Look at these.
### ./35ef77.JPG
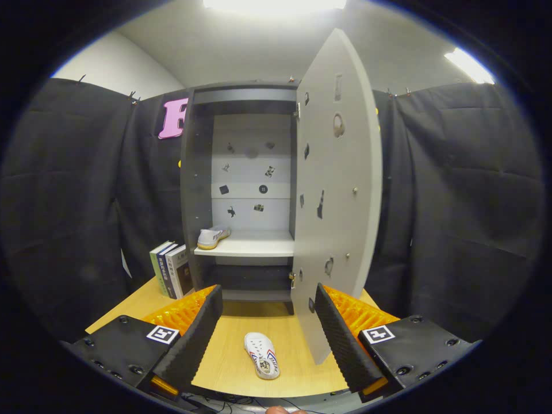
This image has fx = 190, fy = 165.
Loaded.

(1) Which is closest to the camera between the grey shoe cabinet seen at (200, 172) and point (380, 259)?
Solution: the grey shoe cabinet seen at (200, 172)
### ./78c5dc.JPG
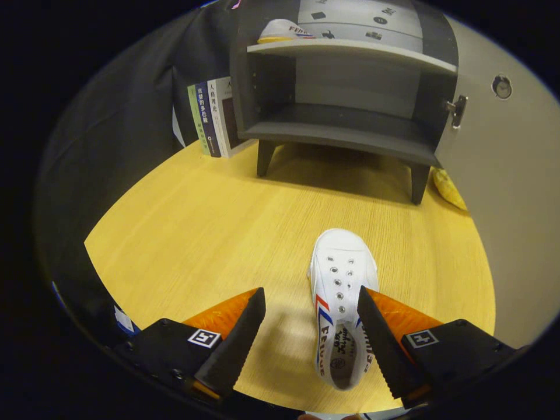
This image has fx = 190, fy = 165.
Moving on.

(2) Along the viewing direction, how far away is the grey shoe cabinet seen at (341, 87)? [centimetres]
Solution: about 41.5 centimeters
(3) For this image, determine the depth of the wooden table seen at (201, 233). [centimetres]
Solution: about 30.0 centimeters
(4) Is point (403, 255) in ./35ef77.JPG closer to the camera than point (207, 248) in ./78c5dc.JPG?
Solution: no
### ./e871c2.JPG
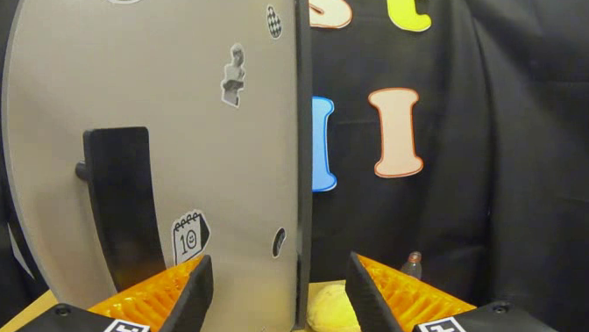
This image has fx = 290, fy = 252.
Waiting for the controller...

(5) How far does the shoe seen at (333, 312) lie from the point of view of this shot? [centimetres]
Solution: about 61.8 centimeters
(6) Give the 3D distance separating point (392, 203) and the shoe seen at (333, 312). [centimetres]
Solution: about 45.3 centimeters
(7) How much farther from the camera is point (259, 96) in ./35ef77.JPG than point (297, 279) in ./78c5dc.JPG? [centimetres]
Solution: 27.9 centimeters
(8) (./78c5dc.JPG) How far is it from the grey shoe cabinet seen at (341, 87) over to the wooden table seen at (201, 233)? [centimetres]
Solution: about 54.0 centimeters
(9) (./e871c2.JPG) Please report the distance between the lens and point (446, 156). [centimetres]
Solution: about 87.8 centimeters
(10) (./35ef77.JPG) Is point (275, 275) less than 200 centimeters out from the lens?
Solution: yes
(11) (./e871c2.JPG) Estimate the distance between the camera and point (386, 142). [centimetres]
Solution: about 87.8 centimeters
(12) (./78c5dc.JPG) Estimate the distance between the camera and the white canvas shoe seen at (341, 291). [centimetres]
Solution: about 16.7 centimeters
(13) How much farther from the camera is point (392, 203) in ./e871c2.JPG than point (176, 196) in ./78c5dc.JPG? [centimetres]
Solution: 52.5 centimeters
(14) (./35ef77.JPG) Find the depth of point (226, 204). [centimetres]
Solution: about 77.8 centimeters
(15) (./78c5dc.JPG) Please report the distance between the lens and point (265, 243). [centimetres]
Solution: about 27.4 centimeters
